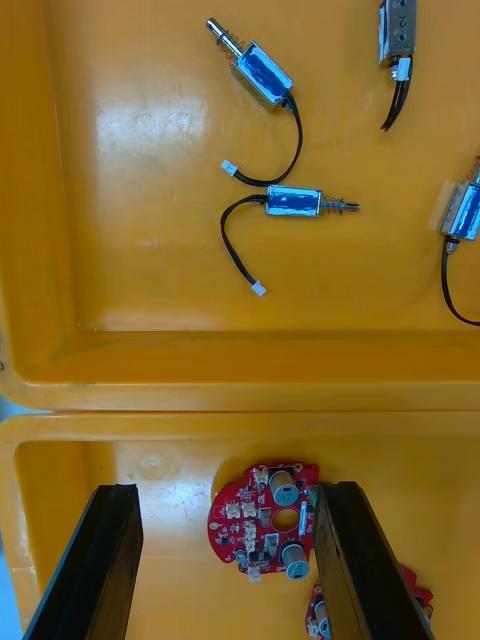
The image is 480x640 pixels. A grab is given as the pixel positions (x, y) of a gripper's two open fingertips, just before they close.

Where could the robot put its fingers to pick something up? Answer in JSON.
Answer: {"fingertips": [[275, 234], [280, 167]]}

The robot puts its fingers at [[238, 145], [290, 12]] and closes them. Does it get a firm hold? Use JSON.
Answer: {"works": true}

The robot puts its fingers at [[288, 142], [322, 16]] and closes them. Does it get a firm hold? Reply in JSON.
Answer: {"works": false, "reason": "slips"}

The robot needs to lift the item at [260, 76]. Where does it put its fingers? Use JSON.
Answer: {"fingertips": [[228, 100], [278, 43]]}

